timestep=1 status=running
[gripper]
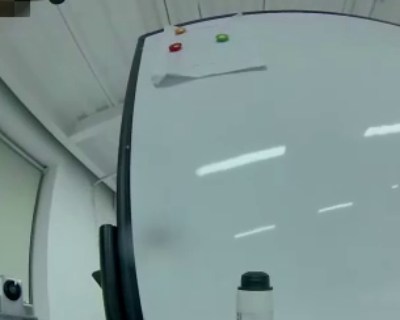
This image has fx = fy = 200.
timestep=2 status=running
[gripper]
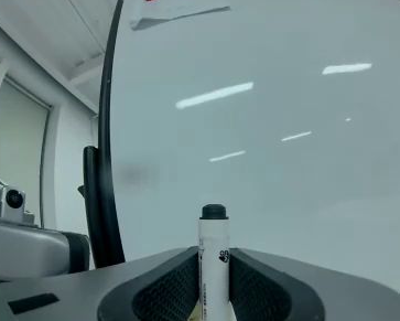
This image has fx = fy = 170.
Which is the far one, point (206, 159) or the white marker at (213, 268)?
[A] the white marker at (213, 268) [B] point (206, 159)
[B]

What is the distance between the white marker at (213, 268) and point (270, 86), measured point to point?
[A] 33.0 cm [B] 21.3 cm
[B]

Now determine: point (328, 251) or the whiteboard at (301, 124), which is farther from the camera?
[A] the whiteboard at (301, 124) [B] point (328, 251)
[A]

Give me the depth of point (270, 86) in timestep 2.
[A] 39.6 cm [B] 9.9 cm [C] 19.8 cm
[C]

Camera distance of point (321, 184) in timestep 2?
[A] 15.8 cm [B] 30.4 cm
[A]

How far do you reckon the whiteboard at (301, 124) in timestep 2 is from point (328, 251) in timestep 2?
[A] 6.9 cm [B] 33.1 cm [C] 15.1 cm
[C]

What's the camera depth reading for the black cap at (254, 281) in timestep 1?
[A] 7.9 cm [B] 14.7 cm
[A]

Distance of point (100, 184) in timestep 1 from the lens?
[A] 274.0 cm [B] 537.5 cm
[A]

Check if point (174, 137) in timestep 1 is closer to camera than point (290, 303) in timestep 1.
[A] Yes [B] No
[B]

